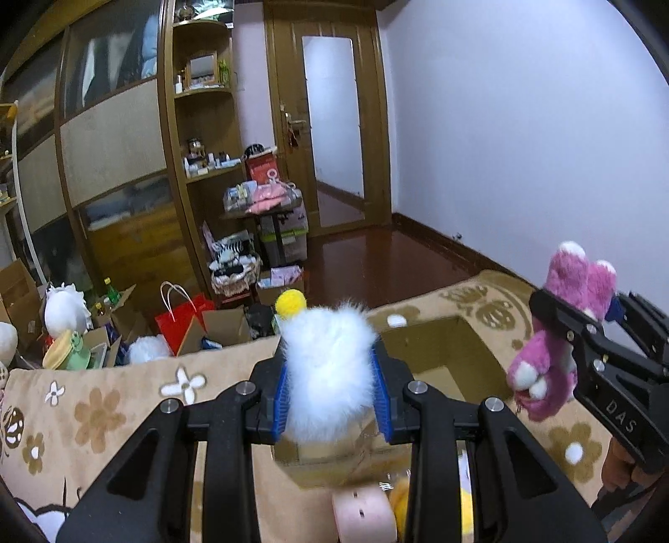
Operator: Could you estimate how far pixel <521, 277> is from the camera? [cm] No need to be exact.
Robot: Roughly 113 centimetres.
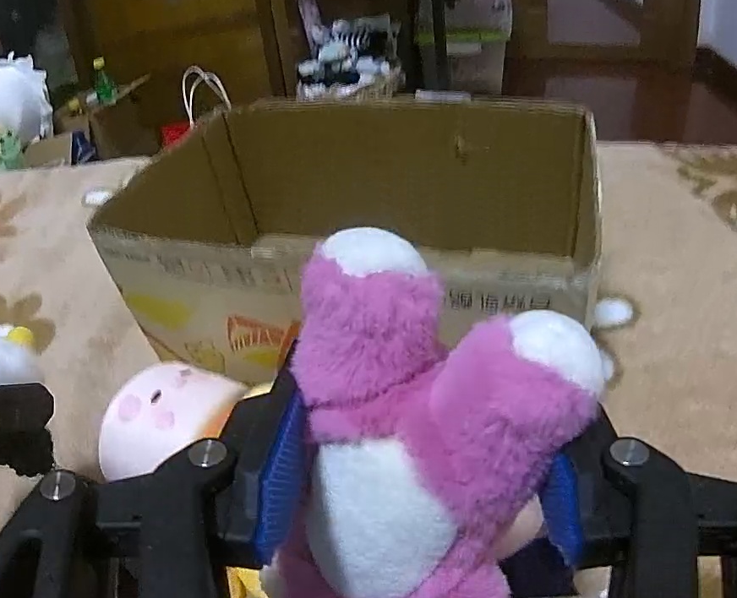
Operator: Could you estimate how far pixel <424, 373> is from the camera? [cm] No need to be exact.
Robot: Roughly 10 centimetres.
